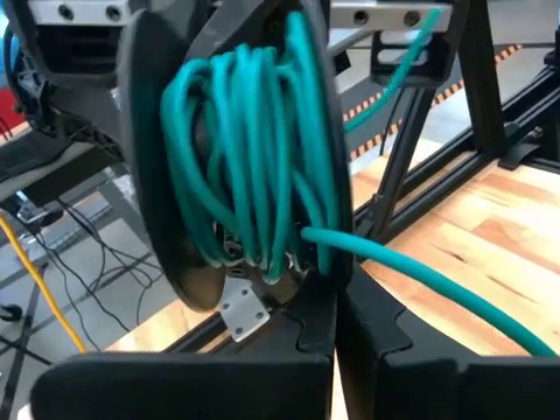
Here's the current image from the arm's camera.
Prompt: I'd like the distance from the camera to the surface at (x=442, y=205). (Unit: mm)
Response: I'd say 505 mm.

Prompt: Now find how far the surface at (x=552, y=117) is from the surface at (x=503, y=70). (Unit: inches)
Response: About 80.6 in apart.

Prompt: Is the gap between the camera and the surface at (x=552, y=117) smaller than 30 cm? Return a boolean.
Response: False

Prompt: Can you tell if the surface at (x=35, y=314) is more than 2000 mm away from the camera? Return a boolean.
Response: True

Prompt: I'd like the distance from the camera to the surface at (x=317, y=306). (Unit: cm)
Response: I'd estimate 7.5 cm.

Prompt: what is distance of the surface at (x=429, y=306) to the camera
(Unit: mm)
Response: The surface at (x=429, y=306) sits about 395 mm away.

